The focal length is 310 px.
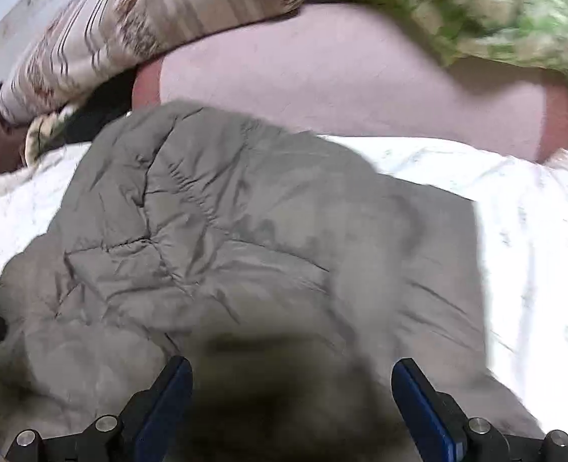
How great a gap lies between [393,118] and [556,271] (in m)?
0.317

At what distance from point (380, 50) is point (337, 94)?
4.12 inches

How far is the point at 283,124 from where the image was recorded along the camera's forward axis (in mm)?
466

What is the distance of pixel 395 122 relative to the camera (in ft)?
1.436

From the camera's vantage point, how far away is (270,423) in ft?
0.482

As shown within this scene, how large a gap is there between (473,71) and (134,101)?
60.1 cm

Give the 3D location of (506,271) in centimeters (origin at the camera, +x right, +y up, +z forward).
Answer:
(21.0, -3.0, 23.5)

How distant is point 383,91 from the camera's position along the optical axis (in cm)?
42.0

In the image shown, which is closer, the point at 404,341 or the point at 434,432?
the point at 434,432

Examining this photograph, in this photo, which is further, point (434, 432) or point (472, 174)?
point (472, 174)

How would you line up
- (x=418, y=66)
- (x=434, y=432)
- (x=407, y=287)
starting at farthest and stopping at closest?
(x=418, y=66), (x=407, y=287), (x=434, y=432)

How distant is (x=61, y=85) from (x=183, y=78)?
31.7 centimetres

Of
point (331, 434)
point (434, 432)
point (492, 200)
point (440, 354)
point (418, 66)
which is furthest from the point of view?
point (418, 66)

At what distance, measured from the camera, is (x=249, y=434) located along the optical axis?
0.142 meters

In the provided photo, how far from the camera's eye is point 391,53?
40.1cm

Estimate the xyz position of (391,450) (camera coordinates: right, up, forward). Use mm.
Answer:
(60, -118, 131)

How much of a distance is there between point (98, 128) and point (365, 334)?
694 mm

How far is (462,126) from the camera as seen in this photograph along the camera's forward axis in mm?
414

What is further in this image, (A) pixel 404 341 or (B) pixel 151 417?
(A) pixel 404 341

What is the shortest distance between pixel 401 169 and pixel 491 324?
0.223 meters

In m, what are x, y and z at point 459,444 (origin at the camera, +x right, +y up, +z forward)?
(0.045, -0.052, 0.054)

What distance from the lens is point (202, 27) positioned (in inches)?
17.25

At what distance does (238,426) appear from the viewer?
14.5 cm
